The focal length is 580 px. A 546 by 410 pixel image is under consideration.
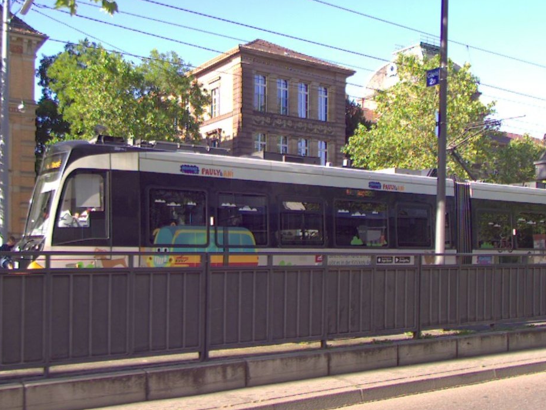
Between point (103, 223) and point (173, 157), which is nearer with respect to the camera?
point (103, 223)

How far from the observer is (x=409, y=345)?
6.56m

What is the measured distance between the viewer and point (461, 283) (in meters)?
7.42

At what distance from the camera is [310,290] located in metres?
5.89

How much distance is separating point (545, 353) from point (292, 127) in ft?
139

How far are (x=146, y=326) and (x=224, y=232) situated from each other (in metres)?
8.51

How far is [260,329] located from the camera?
5.48m

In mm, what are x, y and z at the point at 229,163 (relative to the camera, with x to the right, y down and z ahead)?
(-1034, -917, 13552)

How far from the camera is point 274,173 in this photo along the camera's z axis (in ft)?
47.1

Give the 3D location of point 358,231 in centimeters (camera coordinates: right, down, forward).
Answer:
(266, 83, 1877)

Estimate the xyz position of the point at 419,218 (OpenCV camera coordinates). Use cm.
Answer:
(499, 47, 2071)

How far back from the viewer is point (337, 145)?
170 feet

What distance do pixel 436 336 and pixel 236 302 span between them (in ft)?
8.97

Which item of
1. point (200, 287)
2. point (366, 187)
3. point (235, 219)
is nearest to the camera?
point (200, 287)

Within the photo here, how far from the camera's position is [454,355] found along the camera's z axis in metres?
6.81

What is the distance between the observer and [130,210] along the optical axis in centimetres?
1202

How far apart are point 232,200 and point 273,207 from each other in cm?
120

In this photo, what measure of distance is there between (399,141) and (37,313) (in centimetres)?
4228

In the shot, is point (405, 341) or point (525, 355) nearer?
point (405, 341)

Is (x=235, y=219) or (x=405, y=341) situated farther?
(x=235, y=219)

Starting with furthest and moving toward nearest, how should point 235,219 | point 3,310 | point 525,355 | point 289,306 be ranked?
point 235,219, point 525,355, point 289,306, point 3,310

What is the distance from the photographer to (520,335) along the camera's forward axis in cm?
785

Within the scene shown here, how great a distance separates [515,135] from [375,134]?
57.9 feet
